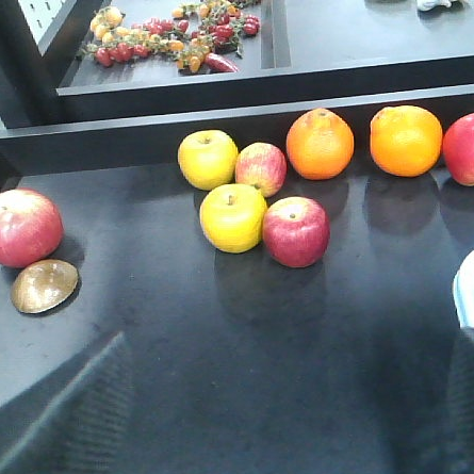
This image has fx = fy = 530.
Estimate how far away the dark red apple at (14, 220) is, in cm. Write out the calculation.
Real span: about 8.7 cm
Edges: (2, 193), (34, 261)
Apparent span = sqrt((34 - 2)^2 + (261 - 193)^2) = 75 px
Distance from the camera = focal length * real span / apparent span = 530 * 8.7 / 75 = 61.5 cm
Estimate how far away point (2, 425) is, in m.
0.08
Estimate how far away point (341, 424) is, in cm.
47.4
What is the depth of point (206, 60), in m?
0.97
